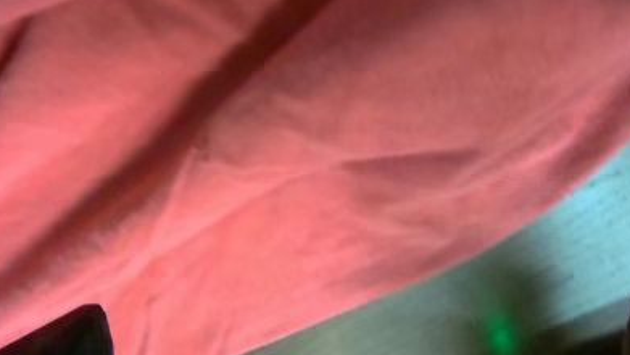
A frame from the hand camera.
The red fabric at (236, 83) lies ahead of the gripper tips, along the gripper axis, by 9.6 centimeters.
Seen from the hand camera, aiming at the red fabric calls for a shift up.
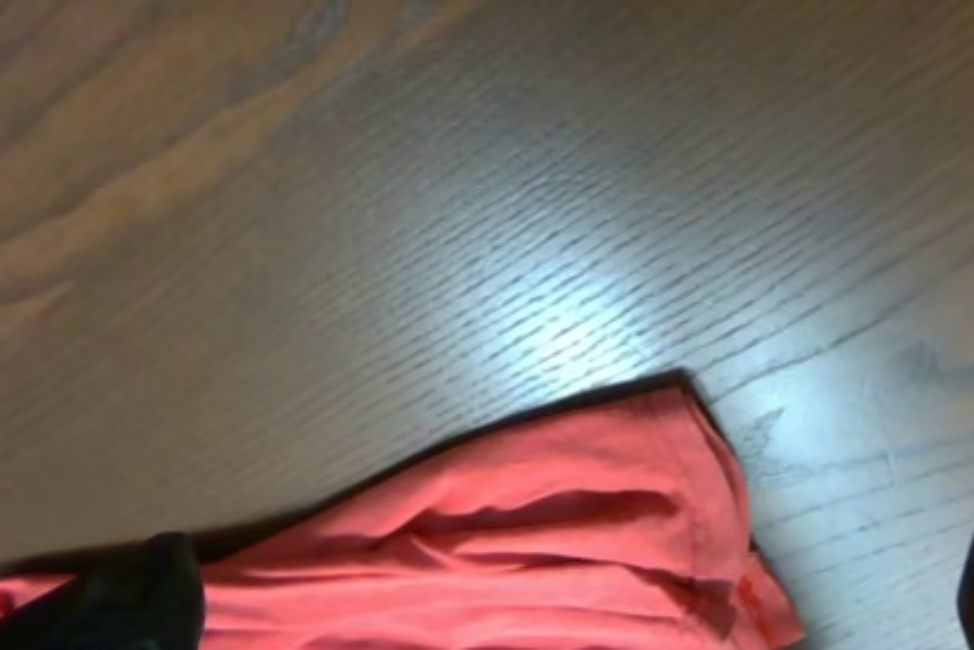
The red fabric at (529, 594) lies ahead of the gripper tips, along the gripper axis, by 18.0 centimeters.
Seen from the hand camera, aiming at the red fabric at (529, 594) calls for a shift down.
